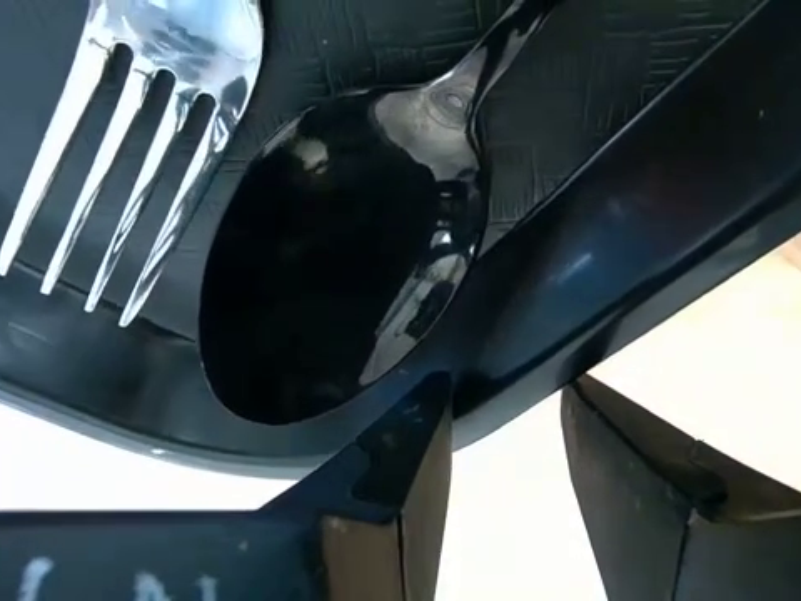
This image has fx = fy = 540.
### Is 3.6 cm more than the distance from the fingertips to the fork at x=187, y=37?
(1) No (2) Yes
(1)

### Is the blue-handled spoon at x=329, y=251 leftwards compared to the claw?
(1) Yes (2) No
(1)

### How far must I push the gripper forward so the fingertips line up with the blue-handled spoon at x=329, y=251 (cm)?
0.8 cm

